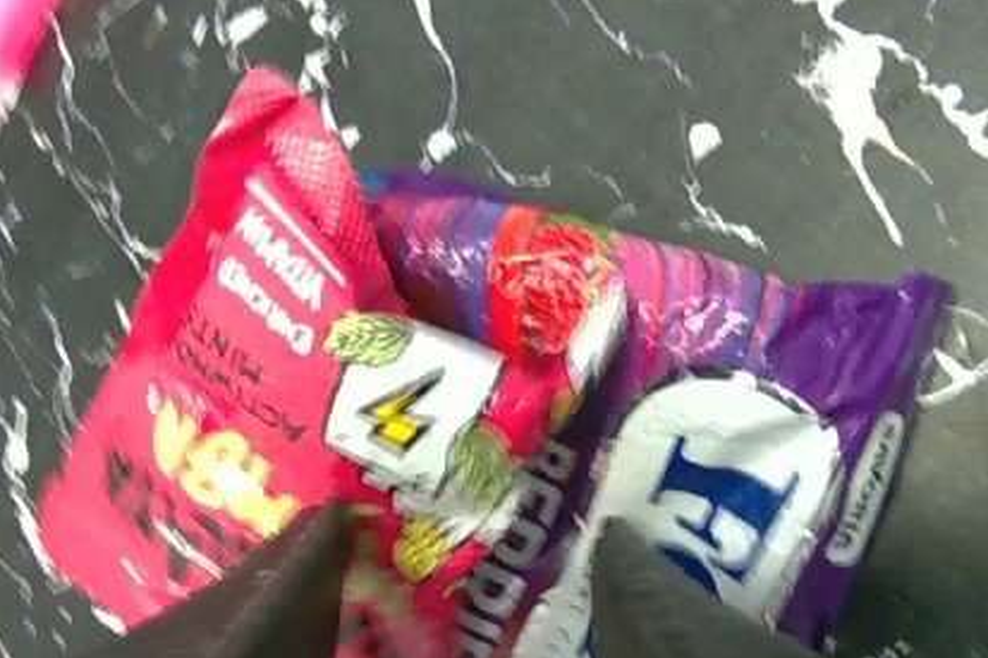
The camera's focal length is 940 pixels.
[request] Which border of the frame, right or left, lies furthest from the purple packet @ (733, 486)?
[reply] left
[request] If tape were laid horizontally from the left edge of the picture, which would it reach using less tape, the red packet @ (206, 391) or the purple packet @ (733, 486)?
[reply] the red packet
